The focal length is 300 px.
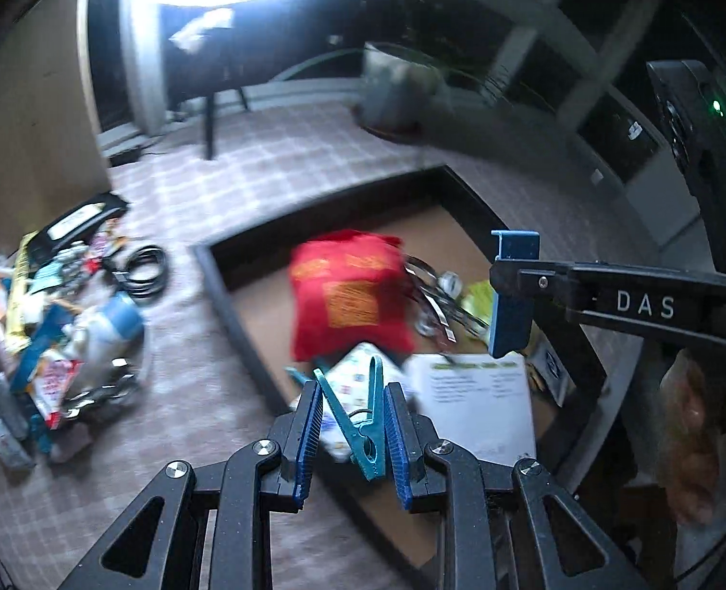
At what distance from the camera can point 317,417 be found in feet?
0.336

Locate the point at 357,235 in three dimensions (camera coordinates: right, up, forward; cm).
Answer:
(-0.5, 5.7, 28.0)

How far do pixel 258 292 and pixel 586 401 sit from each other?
38.4 centimetres

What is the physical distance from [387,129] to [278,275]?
32.5 cm

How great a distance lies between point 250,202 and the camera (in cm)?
31.6

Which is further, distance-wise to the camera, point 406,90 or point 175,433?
point 406,90

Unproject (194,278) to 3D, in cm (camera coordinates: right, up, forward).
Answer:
(-16.4, 1.8, 25.6)

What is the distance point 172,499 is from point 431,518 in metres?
0.244

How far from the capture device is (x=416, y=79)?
0.342 metres

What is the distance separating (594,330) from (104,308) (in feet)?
2.114

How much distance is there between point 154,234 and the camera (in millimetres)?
266

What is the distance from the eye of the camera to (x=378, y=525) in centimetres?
19.3

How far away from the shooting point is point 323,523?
0.185 m

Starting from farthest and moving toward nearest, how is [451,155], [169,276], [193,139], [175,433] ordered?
1. [451,155]
2. [193,139]
3. [169,276]
4. [175,433]

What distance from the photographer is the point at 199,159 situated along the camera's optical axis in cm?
33.2

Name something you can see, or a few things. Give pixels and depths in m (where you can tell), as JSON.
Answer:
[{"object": "patterned tissue pack", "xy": [358, 372], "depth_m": 0.206}, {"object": "wooden panel", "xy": [26, 113]}, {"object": "teal clothespin", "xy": [366, 420]}, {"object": "black-rimmed tray", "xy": [228, 300], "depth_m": 0.205}, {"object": "red pouch", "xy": [353, 295], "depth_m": 0.233}, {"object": "white paper sheet", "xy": [479, 400], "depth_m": 0.226}]

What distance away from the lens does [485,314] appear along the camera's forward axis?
0.977ft

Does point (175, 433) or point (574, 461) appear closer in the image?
point (175, 433)
